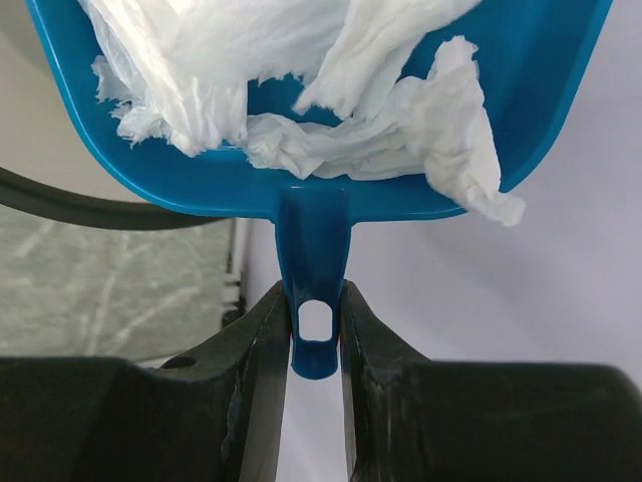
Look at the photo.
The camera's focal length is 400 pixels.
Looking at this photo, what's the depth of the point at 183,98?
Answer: The camera is 8.5 cm from the point at 183,98.
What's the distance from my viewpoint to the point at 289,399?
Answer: It's about 7.2 cm away.
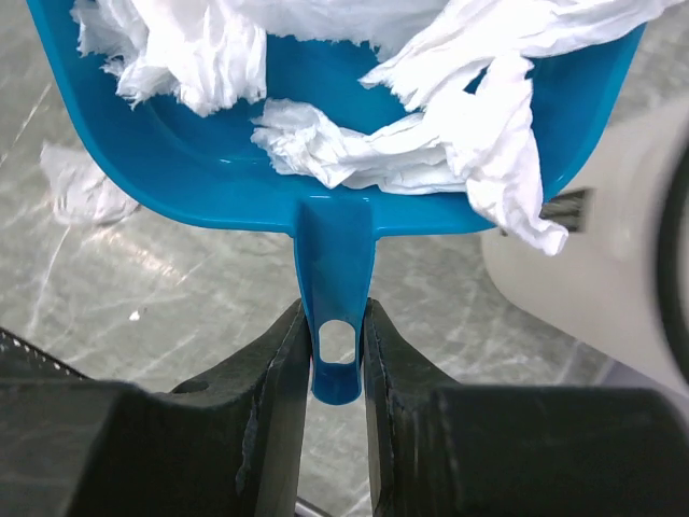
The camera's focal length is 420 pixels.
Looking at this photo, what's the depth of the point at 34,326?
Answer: The camera is 38.8 cm from the point at 34,326.
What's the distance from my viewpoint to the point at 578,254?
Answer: It's about 24.0 cm away.
